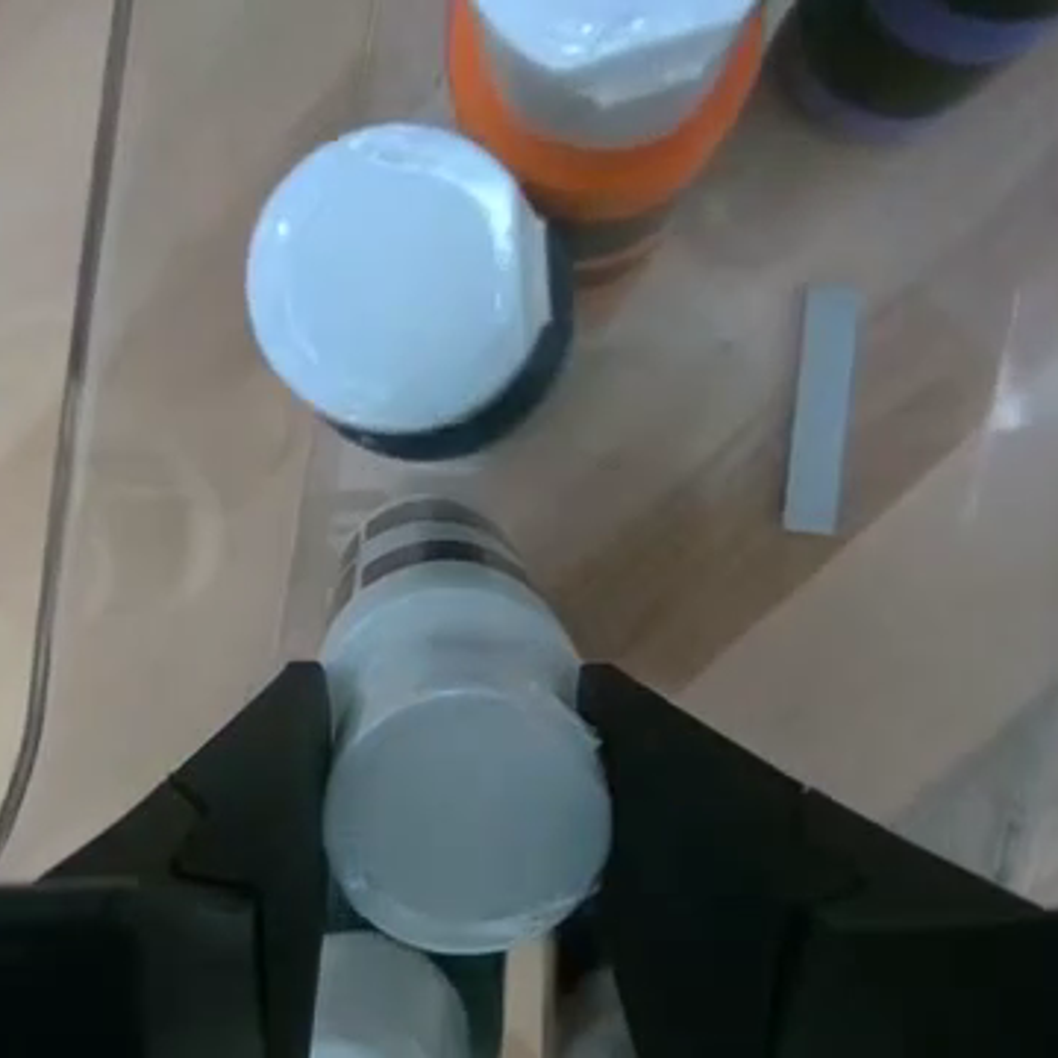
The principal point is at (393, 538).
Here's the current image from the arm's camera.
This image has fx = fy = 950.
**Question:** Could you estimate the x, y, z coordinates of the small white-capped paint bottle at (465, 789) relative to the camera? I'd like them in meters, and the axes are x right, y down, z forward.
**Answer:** 0.007, 0.022, 0.083

